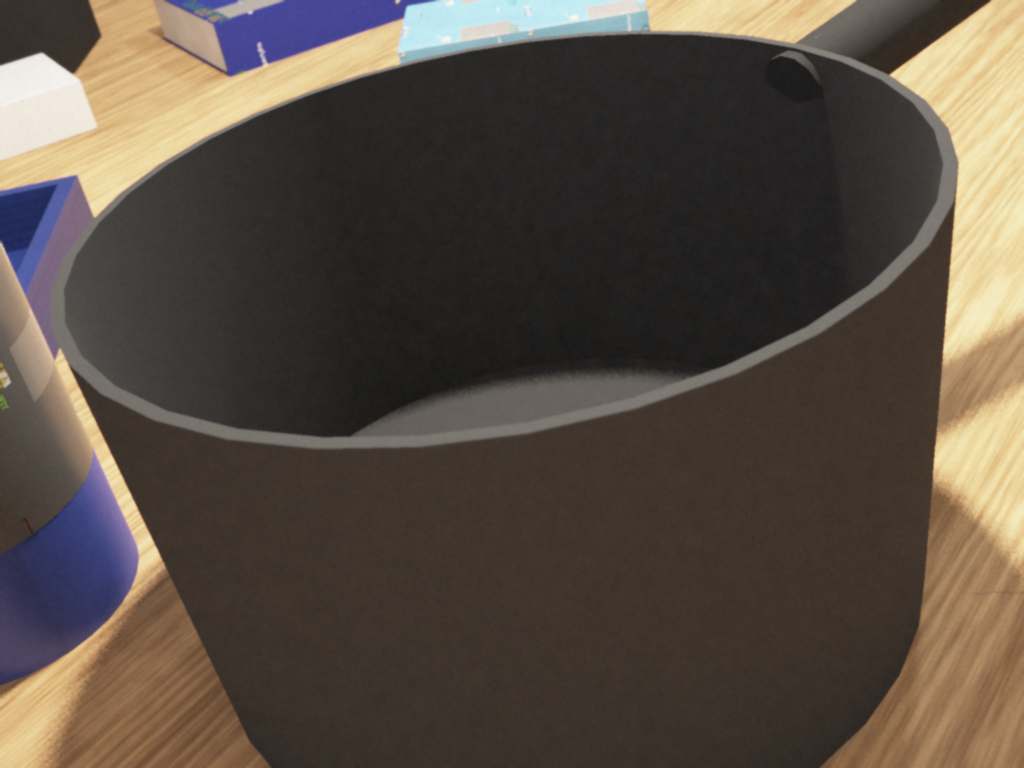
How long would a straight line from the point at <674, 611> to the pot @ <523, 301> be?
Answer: 7.7 inches
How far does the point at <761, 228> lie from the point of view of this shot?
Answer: 13.5 inches
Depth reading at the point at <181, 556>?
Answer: 9.2 inches
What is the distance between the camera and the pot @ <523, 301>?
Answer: 15.4 inches
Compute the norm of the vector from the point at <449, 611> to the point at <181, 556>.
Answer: 2.5 inches
